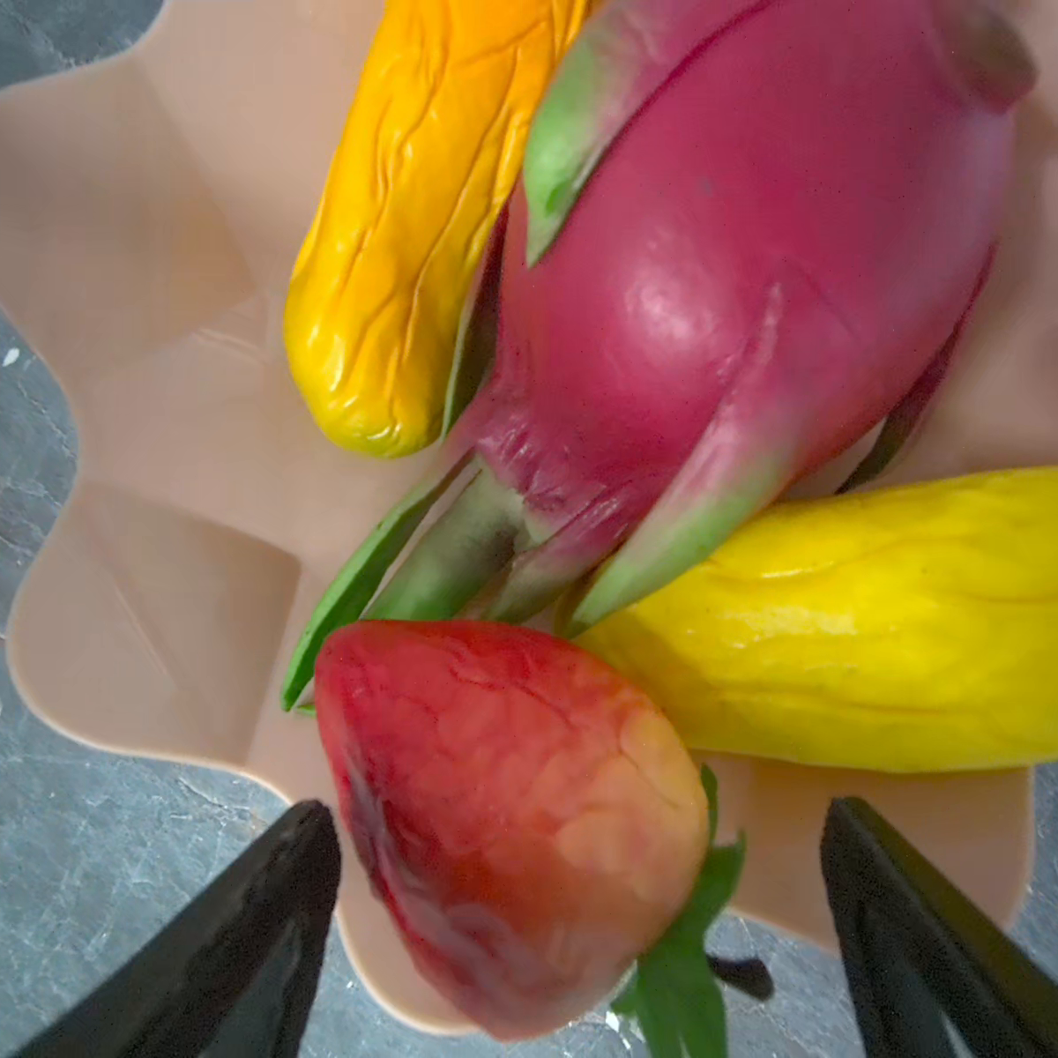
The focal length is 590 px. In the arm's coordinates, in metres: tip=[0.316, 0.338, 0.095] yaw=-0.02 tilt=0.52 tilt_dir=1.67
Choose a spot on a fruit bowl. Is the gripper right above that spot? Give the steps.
Fruit bowl: pixel (131, 182)
Spot straight below the gripper: (574, 845)
Gap right in the picture ≈ -0.104 m
Gap up in the picture ≈ 0.124 m
Picture right, in the arm's axes = (cos(yaw), sin(yaw)) = (cos(-0.02), sin(-0.02)) = (1.000, -0.020)
Picture up, in the arm's axes = (-sin(yaw), cos(yaw)) = (0.020, 1.000)
Move = gap right × picture right + gap up × picture up = -0.104 × (1.000, -0.020) + 0.124 × (0.020, 1.000) = (-0.102, 0.126) m
New position = tip + move = (0.316, 0.338) + (-0.102, 0.126) = (0.214, 0.464) m
Length of the move = √((-0.102)² + 0.126²) = 0.162 m
Lined up (within 0.02 m)? 0.162 ≥ 0.02, so no
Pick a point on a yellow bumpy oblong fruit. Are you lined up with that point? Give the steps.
Yellow bumpy oblong fruit: pixel (1008, 619)
Spot straight below the gripper: (574, 845)
Gap right in the picture ≈ 0.067 m
Gap up in the picture ≈ 0.033 m
Picture right, in the arm's axes = (cos(yaw), sin(yaw)) = (cos(-0.02), sin(-0.02)) = (1.000, -0.020)
Picture up, in the arm's axes = (-sin(yaw), cos(yaw)) = (0.020, 1.000)
Move = gap right × picture right + gap up × picture up = 0.067 × (1.000, -0.020) + 0.033 × (0.020, 1.000) = (0.068, 0.032) m
New position = tip + move = (0.316, 0.338) + (0.068, 0.032) = (0.384, 0.370) m
Length of the move = √(0.068² + 0.032²) = 0.075 m
Lined up (within 0.02 m)? 0.075 ≥ 0.02, so no
